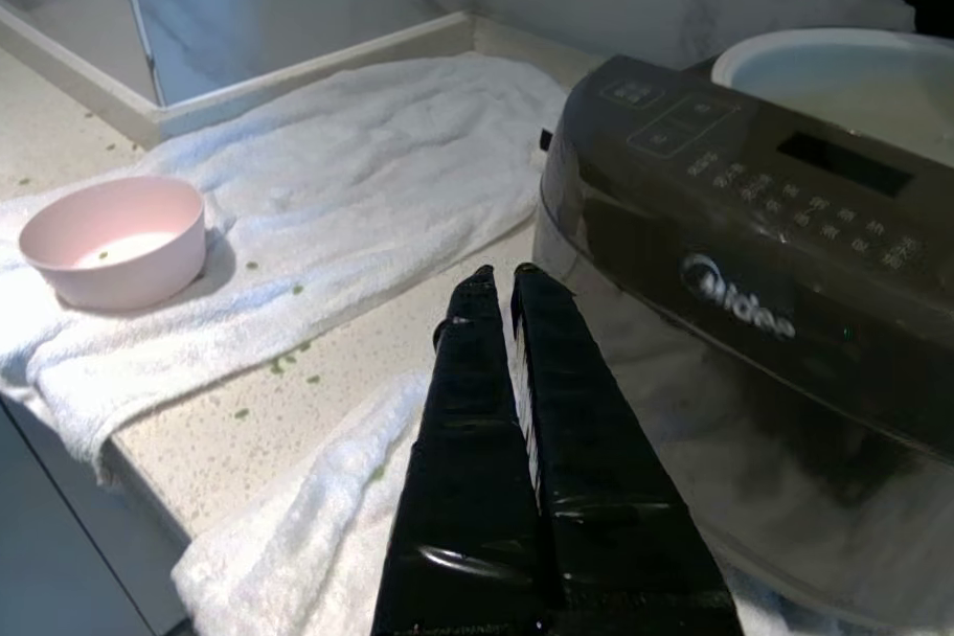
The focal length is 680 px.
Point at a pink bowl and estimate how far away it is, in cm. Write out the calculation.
Pixel: (112, 241)
Endpoints: (30, 264), (205, 228)
Size in the image = √((205 − 30)² + (264 − 228)²) = 179 px
Real size ≈ 11.9 cm
Distance = focal length × real size / size in the image = 680 × 11.9 / 179 = 45.2 cm
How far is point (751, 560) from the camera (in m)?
0.260
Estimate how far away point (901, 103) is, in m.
0.423
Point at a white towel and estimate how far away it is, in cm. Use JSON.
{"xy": [375, 171], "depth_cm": 59.7}
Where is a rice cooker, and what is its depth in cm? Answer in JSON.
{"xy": [815, 296], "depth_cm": 19.0}
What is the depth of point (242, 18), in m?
0.606
